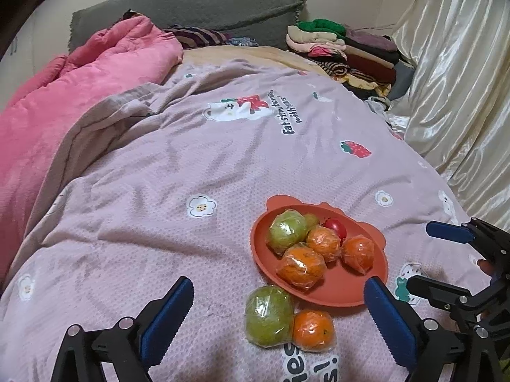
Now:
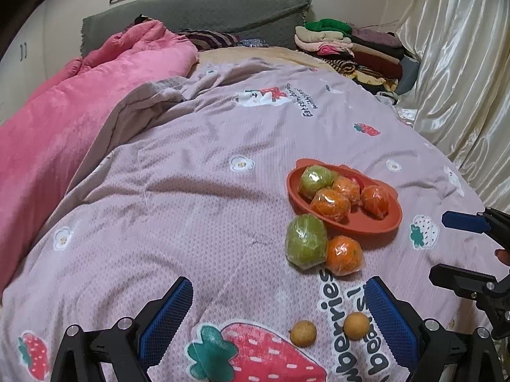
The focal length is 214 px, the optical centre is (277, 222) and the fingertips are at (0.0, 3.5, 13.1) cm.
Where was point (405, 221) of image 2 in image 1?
[391, 274]
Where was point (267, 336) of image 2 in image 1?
out of view
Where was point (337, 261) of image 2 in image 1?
[303, 342]
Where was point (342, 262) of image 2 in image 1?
[309, 343]
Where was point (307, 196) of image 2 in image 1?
[276, 251]
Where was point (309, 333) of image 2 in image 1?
out of view
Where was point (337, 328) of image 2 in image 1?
out of view
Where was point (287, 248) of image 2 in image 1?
[246, 327]
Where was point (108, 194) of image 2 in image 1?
[64, 239]
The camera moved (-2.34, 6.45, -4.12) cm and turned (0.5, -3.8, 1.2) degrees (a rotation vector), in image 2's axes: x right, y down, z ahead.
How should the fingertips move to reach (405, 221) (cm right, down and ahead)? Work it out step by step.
Same point in image 1: (391, 274)
Lens distortion: too large to triangulate
Estimated depth ≈ 26.4 cm
Right of the camera ≈ 18.1 cm
Down from the camera ≈ -0.1 cm
Offset = (right, down, depth) - fingertips = (18.1, -0.1, 26.4) - (0.0, 3.5, 13.1) = (18.1, -3.6, 13.3) cm
Is that point where the fingertips would close? no
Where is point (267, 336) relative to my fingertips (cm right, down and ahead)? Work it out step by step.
Same point in image 1: out of view, so can't triangulate
Estimated depth ≈ 16.5 cm
Right of the camera ≈ -0.9 cm
Down from the camera ≈ 9.9 cm
Offset = (right, down, depth) - fingertips = (-0.9, 9.9, 16.5) - (0.0, 3.5, 13.1) = (-0.9, 6.4, 3.4) cm
Is that point where the fingertips would close? no
